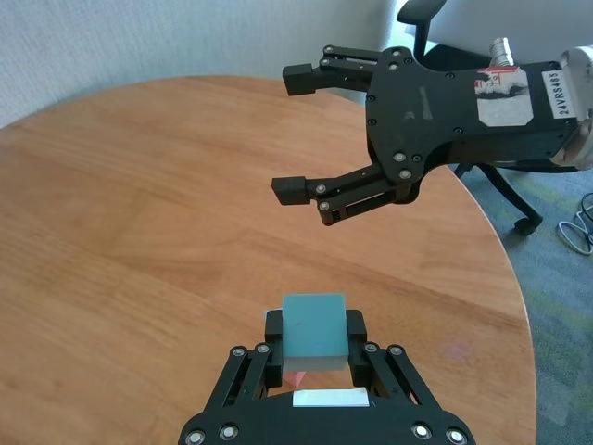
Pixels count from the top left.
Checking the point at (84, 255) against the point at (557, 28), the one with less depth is the point at (84, 255).
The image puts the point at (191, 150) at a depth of 39.6 centimetres.
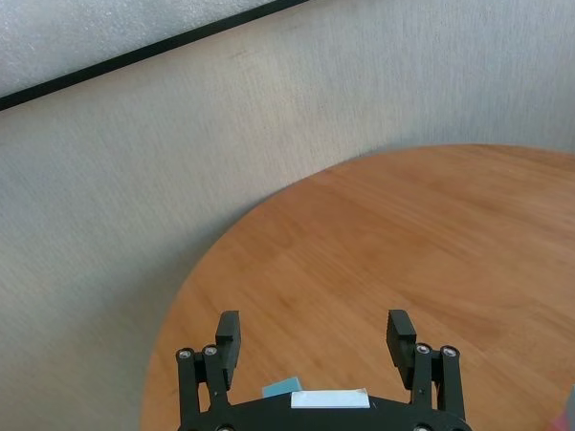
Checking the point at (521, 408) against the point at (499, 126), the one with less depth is the point at (521, 408).
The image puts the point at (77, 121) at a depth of 43.5 centimetres.
